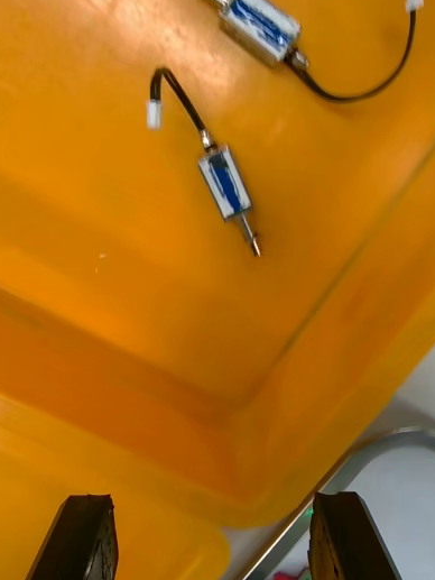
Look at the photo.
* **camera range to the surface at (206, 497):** 19.1 cm.
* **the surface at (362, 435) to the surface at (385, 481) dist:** 3.8 cm.
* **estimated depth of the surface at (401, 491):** 27.2 cm.
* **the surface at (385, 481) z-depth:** 26.9 cm.
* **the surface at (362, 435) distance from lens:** 26.0 cm.
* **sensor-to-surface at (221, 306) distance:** 23.2 cm.
